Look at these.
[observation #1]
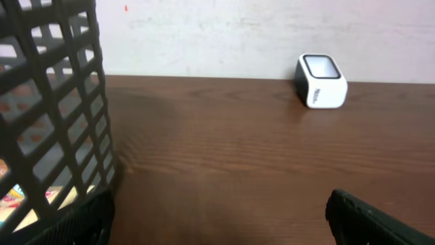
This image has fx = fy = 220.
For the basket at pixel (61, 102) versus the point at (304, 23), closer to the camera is the basket at pixel (61, 102).
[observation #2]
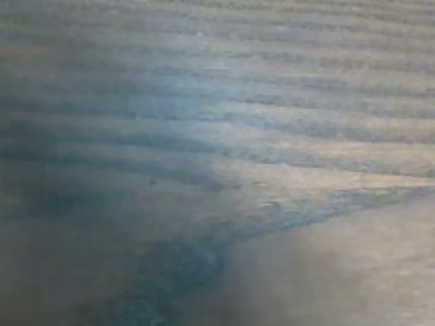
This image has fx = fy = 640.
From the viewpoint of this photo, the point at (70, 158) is 16.8 cm away.
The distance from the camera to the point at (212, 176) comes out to 17.7 cm.
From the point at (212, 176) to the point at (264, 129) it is 2.2 cm.
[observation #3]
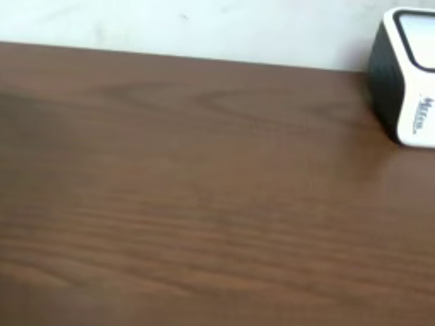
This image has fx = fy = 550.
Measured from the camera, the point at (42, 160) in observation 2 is 16.6 cm away.
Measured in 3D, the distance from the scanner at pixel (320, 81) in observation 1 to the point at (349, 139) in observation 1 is 13.4 cm.
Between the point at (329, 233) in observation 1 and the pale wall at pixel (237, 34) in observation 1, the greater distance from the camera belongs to the pale wall at pixel (237, 34) in observation 1.
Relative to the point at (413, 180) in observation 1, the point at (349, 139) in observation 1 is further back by 7.4 cm.
